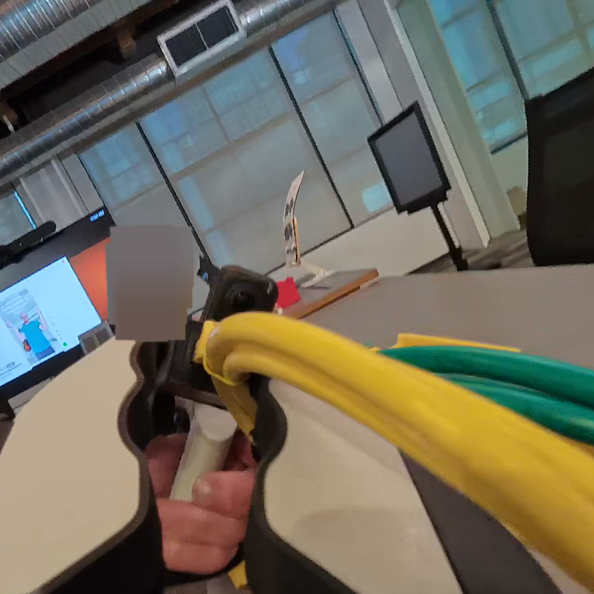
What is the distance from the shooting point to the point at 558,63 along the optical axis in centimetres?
579.4

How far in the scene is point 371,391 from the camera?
70mm

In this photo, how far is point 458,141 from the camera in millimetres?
5307

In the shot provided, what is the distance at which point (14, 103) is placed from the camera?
4.26 m

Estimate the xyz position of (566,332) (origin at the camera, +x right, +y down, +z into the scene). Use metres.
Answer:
(0.330, 0.059, 0.696)

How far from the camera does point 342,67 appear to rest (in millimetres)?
5516

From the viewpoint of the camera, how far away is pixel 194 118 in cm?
523.7

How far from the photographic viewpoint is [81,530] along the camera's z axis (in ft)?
0.20

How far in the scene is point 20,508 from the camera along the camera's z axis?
2.45 inches

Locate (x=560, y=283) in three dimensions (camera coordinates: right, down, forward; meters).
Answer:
(0.413, -0.004, 0.906)

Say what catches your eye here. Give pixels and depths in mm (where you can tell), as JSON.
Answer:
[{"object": "green cords", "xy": [557, 396]}, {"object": "yellow cords", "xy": [434, 439]}, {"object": "switch", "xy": [175, 374], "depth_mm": 246}]
